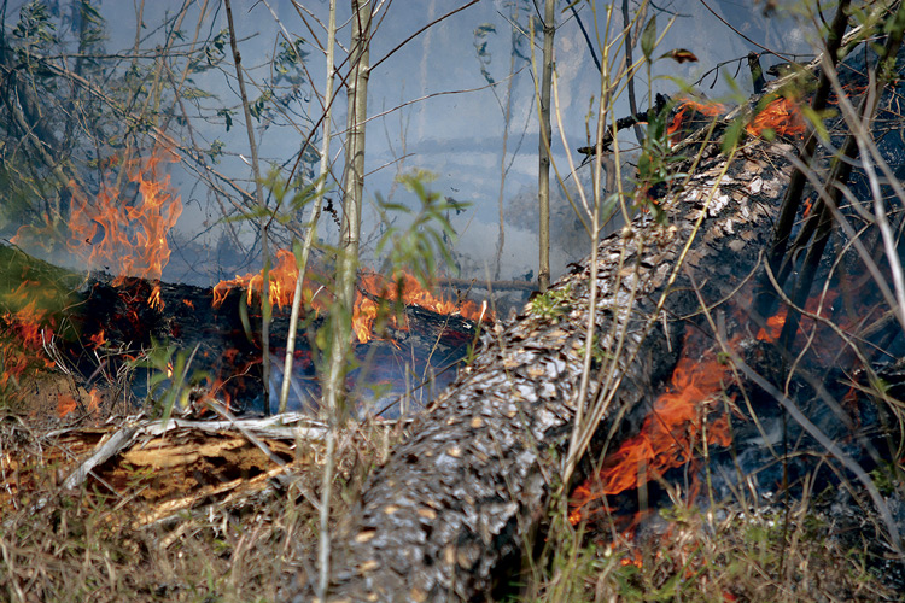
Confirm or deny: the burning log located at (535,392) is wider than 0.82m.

No

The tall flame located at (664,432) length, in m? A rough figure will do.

0.6

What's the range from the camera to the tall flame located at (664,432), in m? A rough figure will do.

1.5

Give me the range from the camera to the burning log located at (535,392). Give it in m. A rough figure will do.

1.4

